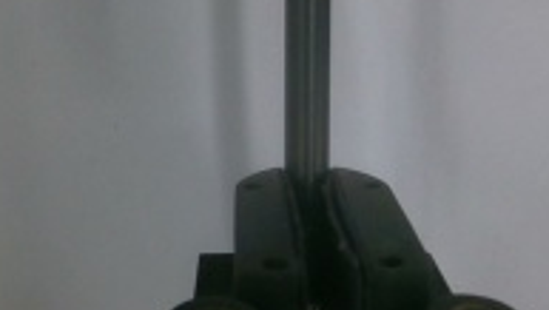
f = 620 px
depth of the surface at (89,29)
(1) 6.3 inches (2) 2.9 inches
(1)

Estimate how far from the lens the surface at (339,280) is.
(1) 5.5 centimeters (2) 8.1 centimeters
(2)

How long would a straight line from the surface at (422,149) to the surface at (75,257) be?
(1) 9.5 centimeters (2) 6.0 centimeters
(1)

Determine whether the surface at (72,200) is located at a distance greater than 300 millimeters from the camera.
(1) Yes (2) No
(2)

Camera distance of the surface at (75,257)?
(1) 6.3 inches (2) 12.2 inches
(1)

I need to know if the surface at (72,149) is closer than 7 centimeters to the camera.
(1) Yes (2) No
(2)

